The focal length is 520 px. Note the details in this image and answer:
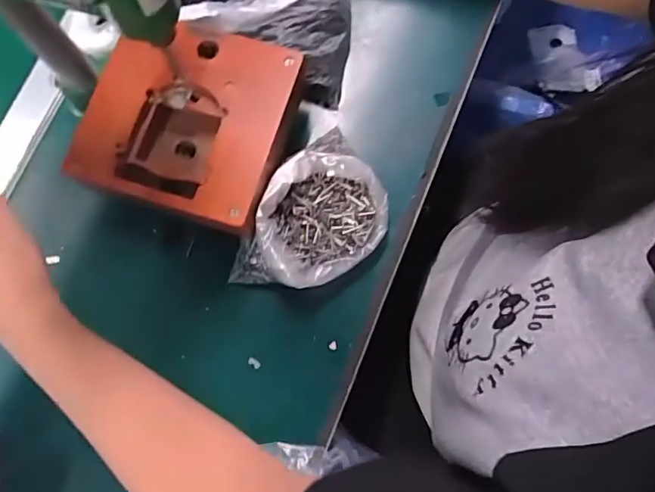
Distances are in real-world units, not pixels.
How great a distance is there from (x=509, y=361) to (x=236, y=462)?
18.0cm

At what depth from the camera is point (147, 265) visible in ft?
1.459

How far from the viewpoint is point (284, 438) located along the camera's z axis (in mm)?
420

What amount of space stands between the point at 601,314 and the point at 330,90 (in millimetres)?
298

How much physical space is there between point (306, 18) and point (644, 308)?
0.352 meters

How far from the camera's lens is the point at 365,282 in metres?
0.451

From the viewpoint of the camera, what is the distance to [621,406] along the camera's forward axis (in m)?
0.219

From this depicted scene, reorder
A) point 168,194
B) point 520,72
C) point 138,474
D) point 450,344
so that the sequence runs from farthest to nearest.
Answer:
point 520,72
point 168,194
point 450,344
point 138,474

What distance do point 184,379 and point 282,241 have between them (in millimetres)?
140

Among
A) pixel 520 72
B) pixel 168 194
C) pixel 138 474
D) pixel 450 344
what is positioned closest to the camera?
pixel 138 474

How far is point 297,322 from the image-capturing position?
443 mm

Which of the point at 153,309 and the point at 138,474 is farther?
the point at 153,309

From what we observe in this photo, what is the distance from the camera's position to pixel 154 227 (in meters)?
0.445

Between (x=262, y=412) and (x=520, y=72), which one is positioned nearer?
(x=262, y=412)

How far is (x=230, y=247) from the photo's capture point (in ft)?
1.483

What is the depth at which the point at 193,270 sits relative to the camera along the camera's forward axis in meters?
0.449

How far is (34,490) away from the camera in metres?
0.412

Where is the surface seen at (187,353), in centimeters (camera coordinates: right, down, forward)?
(-11.7, 9.0, 43.5)

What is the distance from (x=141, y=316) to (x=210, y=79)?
0.204 metres

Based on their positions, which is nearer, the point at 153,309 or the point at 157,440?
the point at 157,440

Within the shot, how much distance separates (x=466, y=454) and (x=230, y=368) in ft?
0.723

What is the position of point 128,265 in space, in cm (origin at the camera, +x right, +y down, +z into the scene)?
(-16.9, 1.6, 44.2)

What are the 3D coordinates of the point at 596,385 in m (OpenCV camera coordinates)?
(0.122, 0.063, 0.236)
